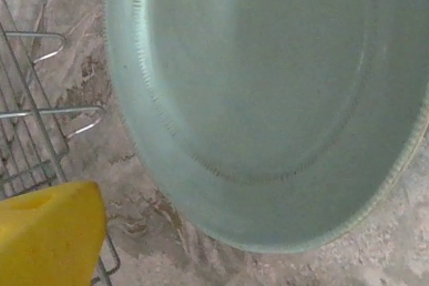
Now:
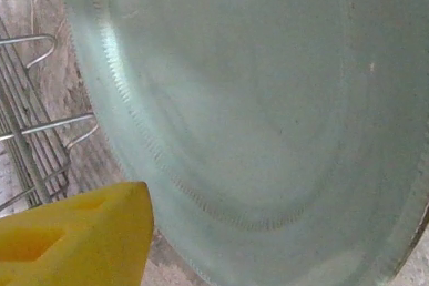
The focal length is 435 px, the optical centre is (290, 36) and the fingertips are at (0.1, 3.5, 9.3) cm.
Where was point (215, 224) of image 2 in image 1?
[228, 187]
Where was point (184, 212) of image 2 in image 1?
[197, 179]
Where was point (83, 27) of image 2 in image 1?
[119, 21]
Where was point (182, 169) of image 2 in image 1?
[198, 144]
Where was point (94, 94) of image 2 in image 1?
[118, 80]
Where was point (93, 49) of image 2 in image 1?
[125, 40]
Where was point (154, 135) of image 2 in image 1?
[173, 117]
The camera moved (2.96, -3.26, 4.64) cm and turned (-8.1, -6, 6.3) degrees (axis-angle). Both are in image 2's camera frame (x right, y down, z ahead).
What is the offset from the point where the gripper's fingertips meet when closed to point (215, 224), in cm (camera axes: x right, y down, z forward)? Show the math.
In image 1: (228, 187)
Lens distortion: small
Corrected for the turn = (228, 187) rotated by (8.1, 6, -6.3) degrees = (288, 123)
Disparity in y = 123 - 224 = -101 px
Pixels from centre = 123 - 36 = 87 px
Depth = (focal length * move down - pixels from centre * move ahead) / disparity = (435 * (-3.26) - 87 * 4.64) / (-101) = (-1418.1 - 403.68) / (-101) = -1821.78 / (-101) = 18.0 cm
Right of the camera = (x - centre x) * depth / focal length = (215 - 290) * 18.0 / 435 = -3.1 cm
Down from the camera = (y - centre y) * depth / focal length = (224 - 36) * 18.0 / 435 = 7.8 cm
Offset = (right, down, depth) - fingertips = (-3.1, 7.8, 18.0) - (0.1, 3.5, 9.3) = (-3.2, 4.3, 8.7) cm
Between the fingers? no
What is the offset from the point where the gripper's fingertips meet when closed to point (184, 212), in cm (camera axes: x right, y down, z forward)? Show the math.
In image 1: (197, 179)
Lens distortion: small
Corrected for the turn = (197, 179) rotated by (8.1, 6, -6.3) degrees = (258, 118)
Disparity in y = 118 - 212 = -94 px
Pixels from centre = 118 - 36 = 82 px
Depth = (focal length * move down - pixels from centre * move ahead) / disparity = (435 * (-3.26) - 82 * 4.64) / (-94) = (-1418.1 - 380.48) / (-94) = -1798.58 / (-94) = 19.1 cm
Right of the camera = (x - centre x) * depth / focal length = (184 - 290) * 19.1 / 435 = -4.7 cm
Down from the camera = (y - centre y) * depth / focal length = (212 - 36) * 19.1 / 435 = 7.7 cm
Offset = (right, down, depth) - fingertips = (-4.7, 7.7, 19.1) - (0.1, 3.5, 9.3) = (-4.8, 4.2, 9.8) cm
Between the fingers? no
